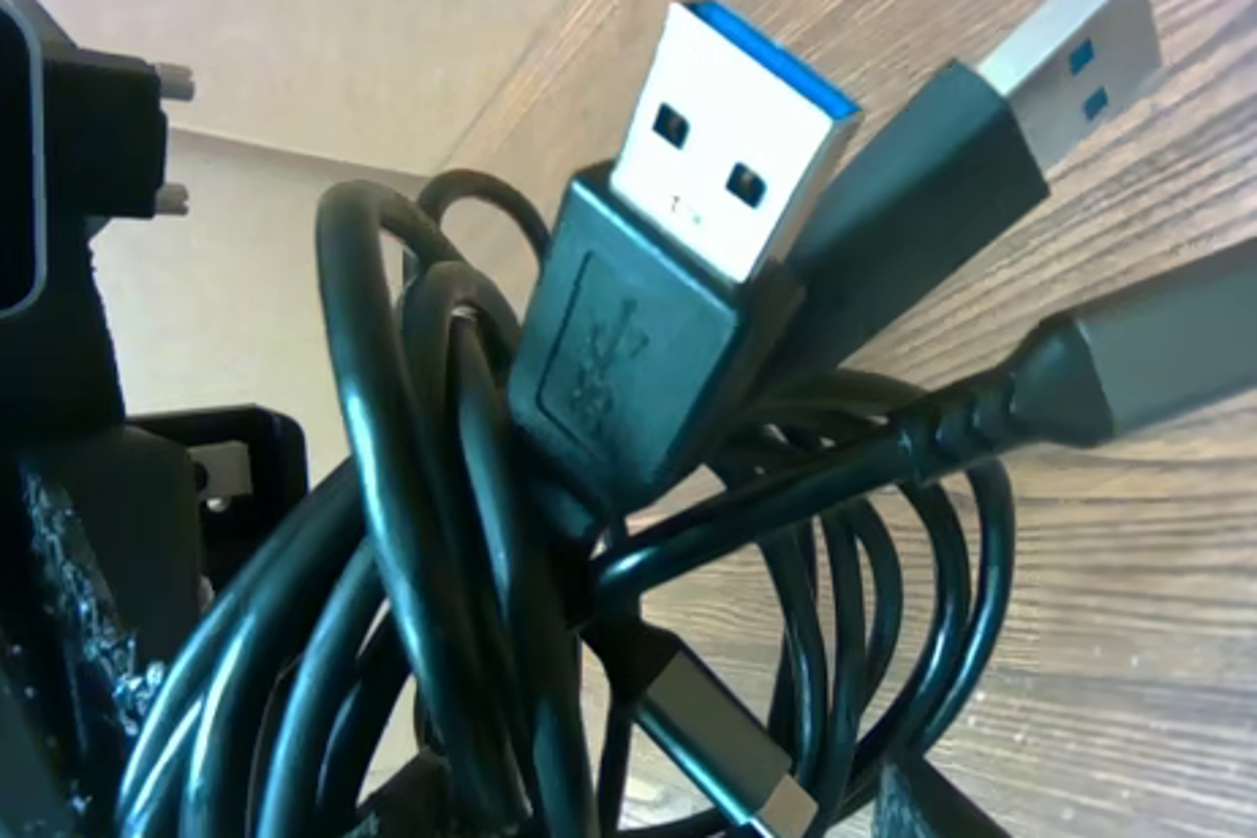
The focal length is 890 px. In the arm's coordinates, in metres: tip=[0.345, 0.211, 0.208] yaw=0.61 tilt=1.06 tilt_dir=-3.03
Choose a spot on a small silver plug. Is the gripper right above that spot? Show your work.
Small silver plug: pixel (733, 757)
Spot straight below the gripper: (681, 790)
Offset right in the picture: about -0.009 m (measured in the arm's xy plane; from this camera angle, the point appears right of the landing spot)
Offset up in the picture: about -0.001 m
Picture right, in the arm's axes = (cos(yaw), sin(yaw)) = (cos(0.61), sin(0.61)) = (0.820, 0.573)
Picture up, in the arm's axes = (-sin(yaw), cos(yaw)) = (-0.573, 0.820)
Move = offset right * picture right + offset up * picture up = -0.009 * (0.820, 0.573) + (-0.001) * (-0.573, 0.820) = (-0.007, -0.006) m
New position = tip + move = (0.345, 0.211) + (-0.007, -0.006) = (0.338, 0.205) m
Length of the move = sqrt((-0.007)^2 + (-0.006)^2) = 0.009 m
Lined up (within 0.02 m)? 0.009 < 0.02, so yes
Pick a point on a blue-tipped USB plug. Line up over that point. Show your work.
Blue-tipped USB plug: pixel (706, 145)
Spot straight below the gripper: (681, 790)
Offset right in the picture: about 0.019 m
Offset up in the picture: about 0.061 m
Picture right, in the arm's axes = (cos(yaw), sin(yaw)) = (cos(0.61), sin(0.61)) = (0.820, 0.573)
Picture up, in the arm's axes = (-sin(yaw), cos(yaw)) = (-0.573, 0.820)
Move = offset right * picture right + offset up * picture up = 0.019 * (0.820, 0.573) + 0.061 * (-0.573, 0.820) = (-0.019, 0.061) m
New position = tip + move = (0.345, 0.211) + (-0.019, 0.061) = (0.326, 0.272) m
Length of the move = sqrt((-0.019)^2 + 0.061^2) = 0.064 m
Lined up before the move (within 0.02 m)? 0.064 >= 0.02, so no
